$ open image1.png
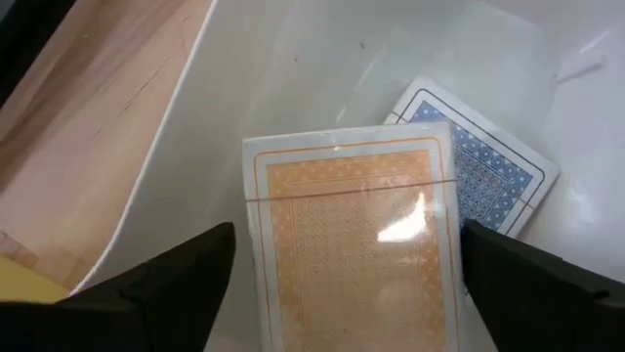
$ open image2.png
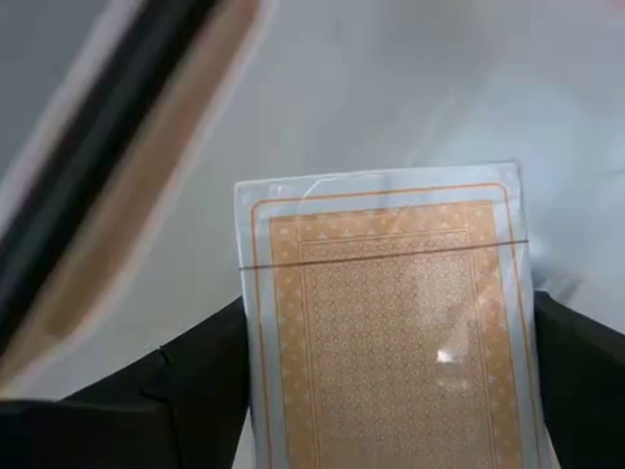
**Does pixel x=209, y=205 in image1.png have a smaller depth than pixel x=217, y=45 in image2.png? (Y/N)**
Y

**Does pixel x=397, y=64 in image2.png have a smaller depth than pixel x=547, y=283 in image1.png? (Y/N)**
N

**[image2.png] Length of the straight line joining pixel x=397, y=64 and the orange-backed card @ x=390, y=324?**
123 millimetres

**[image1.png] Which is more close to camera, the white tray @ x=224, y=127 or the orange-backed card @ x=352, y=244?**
The orange-backed card

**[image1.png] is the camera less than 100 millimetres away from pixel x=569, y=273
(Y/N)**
Y

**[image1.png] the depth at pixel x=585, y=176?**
131 millimetres

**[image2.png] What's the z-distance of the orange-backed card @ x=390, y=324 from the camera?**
88 millimetres

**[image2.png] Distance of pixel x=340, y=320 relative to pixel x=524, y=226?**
44 millimetres

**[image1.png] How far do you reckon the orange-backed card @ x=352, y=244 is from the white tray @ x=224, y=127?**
74 millimetres

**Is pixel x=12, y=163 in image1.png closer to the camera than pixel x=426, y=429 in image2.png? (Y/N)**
N

